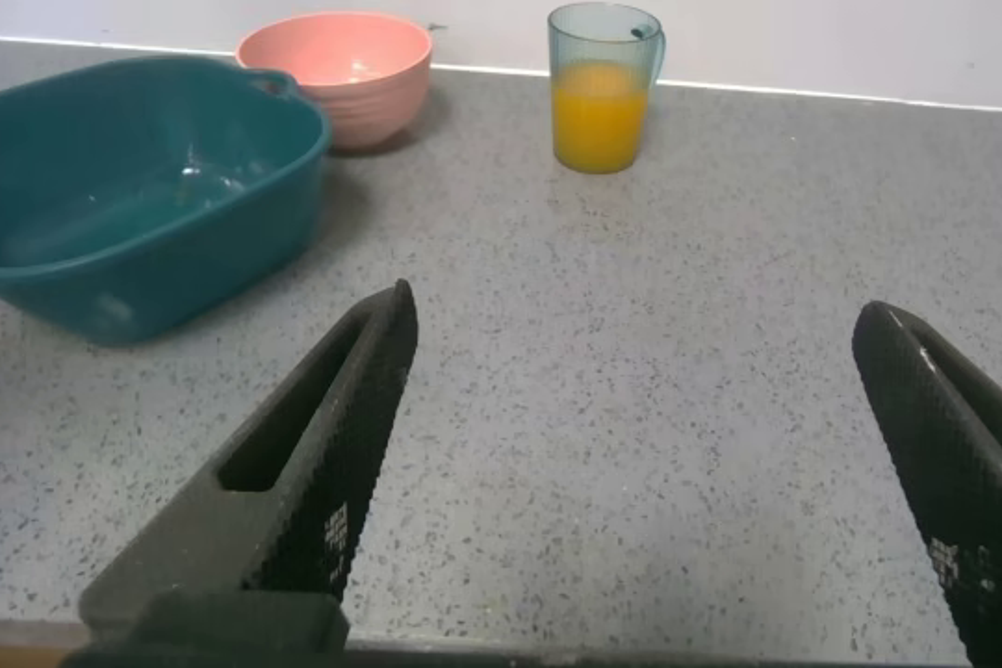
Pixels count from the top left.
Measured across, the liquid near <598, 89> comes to 7.0 centimetres.
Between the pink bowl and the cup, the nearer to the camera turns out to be the cup.
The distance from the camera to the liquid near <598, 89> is 44.2 centimetres.
